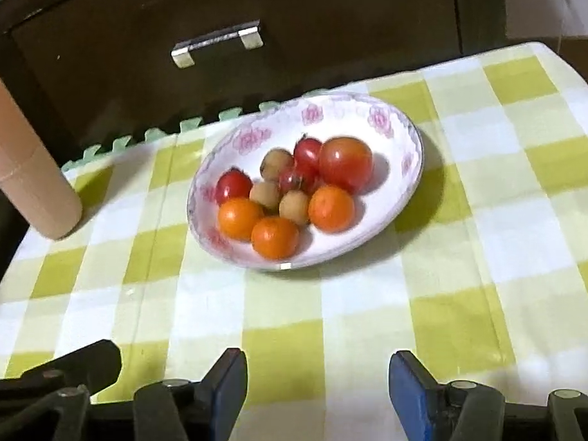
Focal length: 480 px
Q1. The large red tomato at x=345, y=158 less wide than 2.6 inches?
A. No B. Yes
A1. B

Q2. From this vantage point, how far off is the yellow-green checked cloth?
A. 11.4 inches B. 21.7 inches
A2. A

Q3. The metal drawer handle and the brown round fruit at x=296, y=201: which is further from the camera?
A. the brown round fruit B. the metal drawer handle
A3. B

